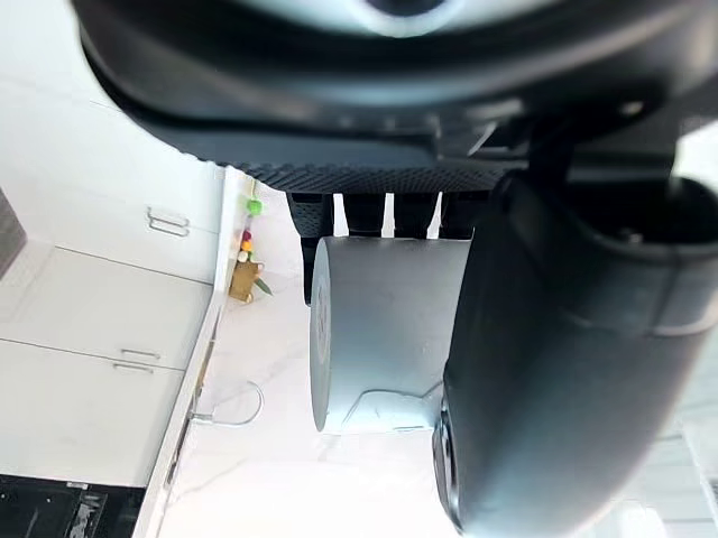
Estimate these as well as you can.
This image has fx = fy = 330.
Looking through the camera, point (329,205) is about 123 mm away.
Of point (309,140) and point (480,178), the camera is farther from point (480,178).
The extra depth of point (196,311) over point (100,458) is 353 mm.
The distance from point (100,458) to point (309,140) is 1569 mm.
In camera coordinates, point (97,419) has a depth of 1183 mm.
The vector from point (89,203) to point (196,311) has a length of 559 mm.
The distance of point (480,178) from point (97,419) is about 1597 mm.
